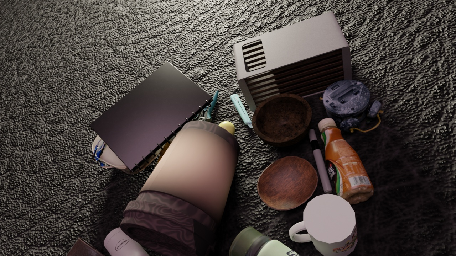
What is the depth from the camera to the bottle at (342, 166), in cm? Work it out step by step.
Edge pixels: (323, 119), (360, 202)
True span across the line of sight ~ 16.5 cm
Span in the image = sqrt((360 - 323)**2 + (202 - 119)**2) = 91 px
Focal length ~ 330 px
Distance from the camera = focal length * true span / span in the image = 330 * 16.5 / 91 = 59.8 cm
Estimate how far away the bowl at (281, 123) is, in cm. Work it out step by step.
Edge pixels: (252, 119), (311, 119)
True span across the line of sight ~ 12.3 cm
Span in the image = 311 - 252 = 59 px
Distance from the camera = focal length * true span / span in the image = 330 * 12.3 / 59 = 68.8 cm
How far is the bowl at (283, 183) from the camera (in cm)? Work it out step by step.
Edge pixels: (257, 184), (317, 183)
True span across the line of sight ~ 11.4 cm
Span in the image = sqrt((317 - 257)**2 + (184 - 183)**2) = 60 px
Distance from the camera = focal length * true span / span in the image = 330 * 11.4 / 60 = 62.7 cm
